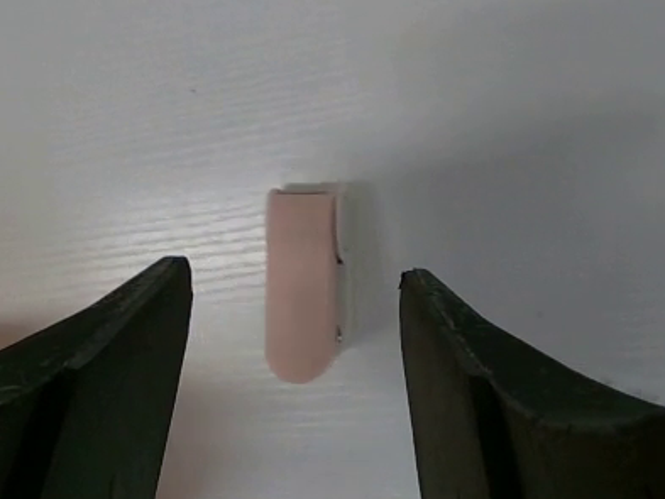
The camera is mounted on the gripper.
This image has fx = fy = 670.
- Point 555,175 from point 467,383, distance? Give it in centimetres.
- I get 17.4 centimetres.
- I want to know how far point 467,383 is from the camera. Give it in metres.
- 0.083 metres, roughly.
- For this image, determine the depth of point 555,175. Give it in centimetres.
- I'd estimate 23.9 centimetres.
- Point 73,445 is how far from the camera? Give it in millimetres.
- Roughly 84 millimetres from the viewpoint.
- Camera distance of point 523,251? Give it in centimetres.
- About 24.4 centimetres from the camera.
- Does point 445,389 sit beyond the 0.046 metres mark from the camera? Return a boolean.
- True
